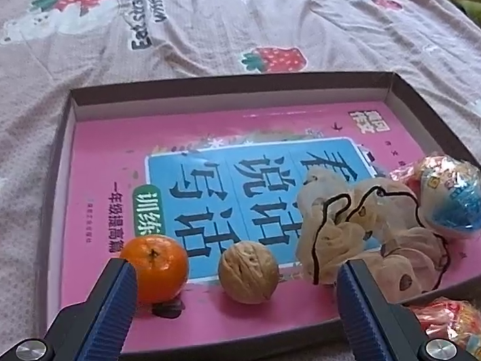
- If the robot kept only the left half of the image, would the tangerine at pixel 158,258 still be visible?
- Yes
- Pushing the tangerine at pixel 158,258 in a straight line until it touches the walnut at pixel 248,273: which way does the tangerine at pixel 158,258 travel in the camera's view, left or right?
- Right
